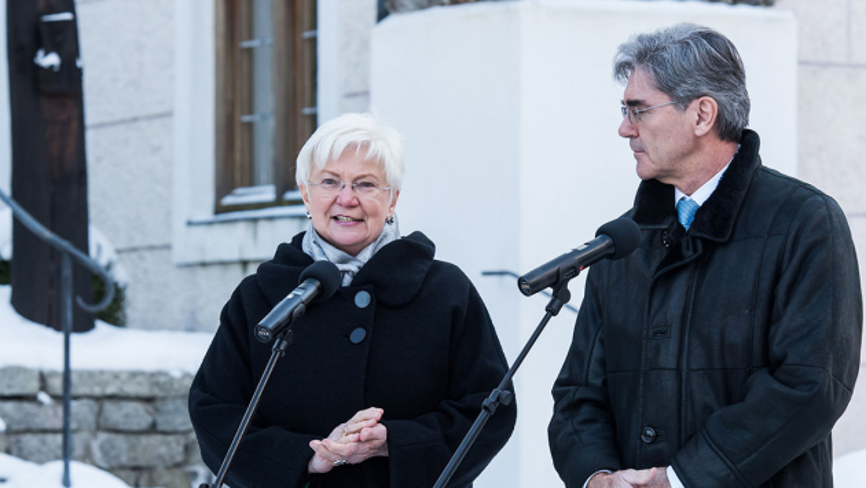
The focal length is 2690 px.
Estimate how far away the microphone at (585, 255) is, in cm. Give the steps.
Edge pixels: (519, 288), (639, 228)
True size across the line of sight ≈ 27.8 cm
Apparent size = √((639 - 519)² + (288 - 228)²) = 134 px
Depth = focal length × true size / apparent size = 2690 × 27.8 / 134 = 558.1 cm
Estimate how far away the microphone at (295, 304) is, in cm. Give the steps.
Edge pixels: (259, 341), (335, 265)
True size across the line of sight ≈ 23.2 cm
Apparent size = √((335 - 259)² + (341 - 265)²) = 107 px
Depth = focal length × true size / apparent size = 2690 × 23.2 / 107 = 583.3 cm
